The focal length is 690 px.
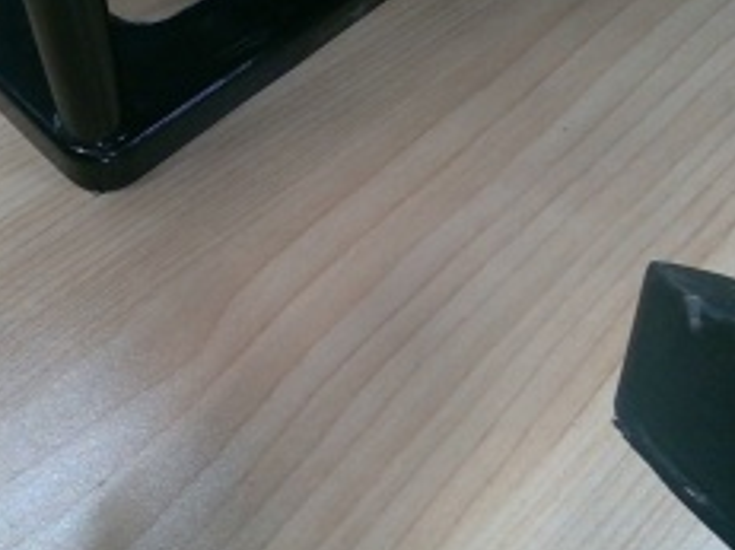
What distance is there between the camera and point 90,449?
0.141 meters

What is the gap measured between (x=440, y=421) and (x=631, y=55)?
0.435ft

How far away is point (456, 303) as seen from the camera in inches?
6.84

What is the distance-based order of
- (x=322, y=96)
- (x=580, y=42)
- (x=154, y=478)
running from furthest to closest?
(x=580, y=42), (x=322, y=96), (x=154, y=478)

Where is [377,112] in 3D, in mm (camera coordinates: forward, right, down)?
(198, 2, -45)

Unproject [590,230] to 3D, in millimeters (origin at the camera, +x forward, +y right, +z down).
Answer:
(191, 56, -11)

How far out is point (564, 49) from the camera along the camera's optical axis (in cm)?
22.1

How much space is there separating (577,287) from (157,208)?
10.7cm

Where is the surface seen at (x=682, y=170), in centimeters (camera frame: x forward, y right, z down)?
(20.6, 8.4, -2.8)

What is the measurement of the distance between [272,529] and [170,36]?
129 millimetres

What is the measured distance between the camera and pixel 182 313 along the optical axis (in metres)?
0.160

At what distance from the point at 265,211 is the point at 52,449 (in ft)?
0.255

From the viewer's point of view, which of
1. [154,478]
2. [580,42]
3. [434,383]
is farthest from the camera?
[580,42]

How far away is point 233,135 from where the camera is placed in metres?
0.186

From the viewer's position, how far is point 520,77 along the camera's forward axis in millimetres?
212

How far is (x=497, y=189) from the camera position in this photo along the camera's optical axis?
192mm

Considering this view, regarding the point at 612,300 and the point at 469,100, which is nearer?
the point at 612,300

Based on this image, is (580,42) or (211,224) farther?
(580,42)

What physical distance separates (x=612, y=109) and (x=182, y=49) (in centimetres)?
12.2

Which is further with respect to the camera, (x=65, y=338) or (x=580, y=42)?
(x=580, y=42)

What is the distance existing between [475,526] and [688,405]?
7.5 cm

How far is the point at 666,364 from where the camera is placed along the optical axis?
89 millimetres

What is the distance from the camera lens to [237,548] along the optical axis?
13.8 centimetres
